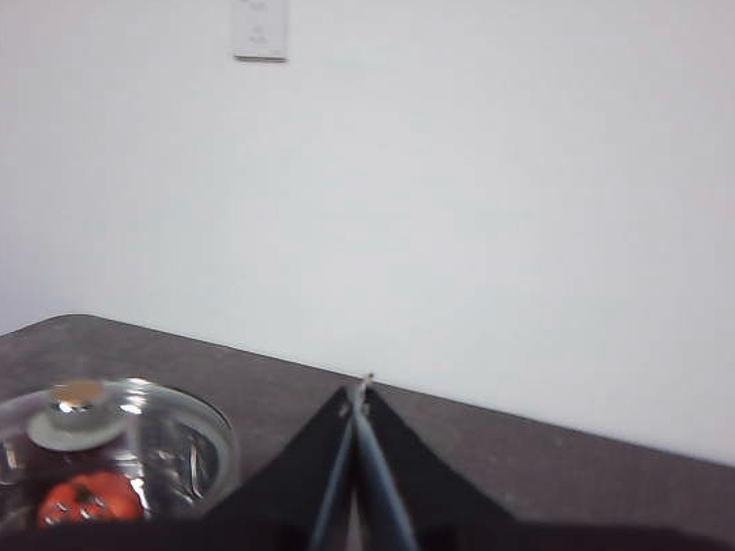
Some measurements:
Under 30 in from the camera, the pumpkin @ x=86, y=501? Write 1 for yes and 0 for no.
1
The surface at x=679, y=297 vs the surface at x=494, y=520: is the first one nearer the camera? Write 1 for yes and 0 for no.
0
depth from camera for the surface at x=595, y=159
Estimated at 29.3 in.
How far do you reckon the pumpkin @ x=86, y=501 is from the surface at x=110, y=472?
approx 1.7 in
Okay, the surface at x=110, y=472 versus the surface at x=282, y=71: which one's closer to the camera?
Should be the surface at x=110, y=472.
Find the distance between the surface at x=700, y=278 and the camera.
It's 29.0 in away.
